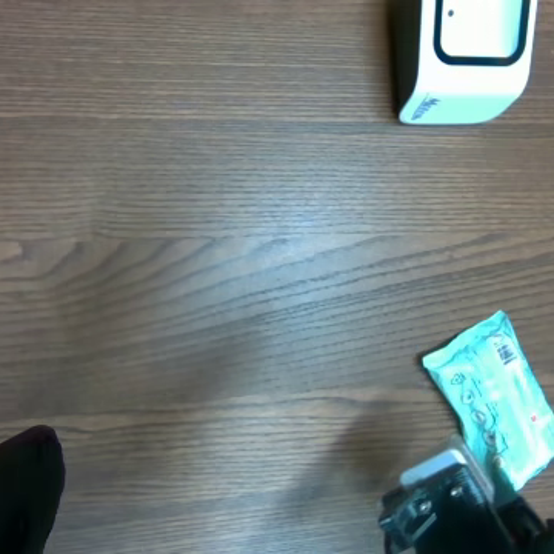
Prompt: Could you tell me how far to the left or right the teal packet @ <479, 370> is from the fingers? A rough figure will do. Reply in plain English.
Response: Relative to the jaws, the side-to-side position of the teal packet @ <479, 370> is 13 cm right.

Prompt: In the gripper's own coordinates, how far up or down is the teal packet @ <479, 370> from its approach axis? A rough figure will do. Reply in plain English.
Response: The gripper's vertical error to the teal packet @ <479, 370>, expressed in its own frame, is 17 cm down.

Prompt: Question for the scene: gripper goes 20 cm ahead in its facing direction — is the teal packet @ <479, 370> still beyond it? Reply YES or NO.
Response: YES

